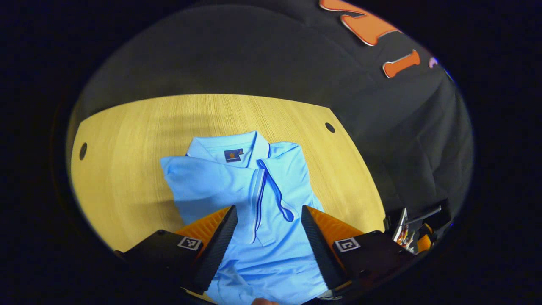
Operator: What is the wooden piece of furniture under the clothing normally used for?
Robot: Supporting things placed on it
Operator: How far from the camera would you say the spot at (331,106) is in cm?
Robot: 55.7 centimeters
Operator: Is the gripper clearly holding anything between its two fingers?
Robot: No, nothing is clearly gripped
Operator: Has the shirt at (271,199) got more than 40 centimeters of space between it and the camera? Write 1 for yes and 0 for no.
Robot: 0
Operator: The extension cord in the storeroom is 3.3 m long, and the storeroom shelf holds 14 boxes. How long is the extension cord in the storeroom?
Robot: 3.3 m
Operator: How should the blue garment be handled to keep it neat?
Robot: Lift it gently with the fabric supported and lay it flat so it doesn't crease.
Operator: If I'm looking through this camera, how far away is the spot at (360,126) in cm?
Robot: 52.5 centimeters
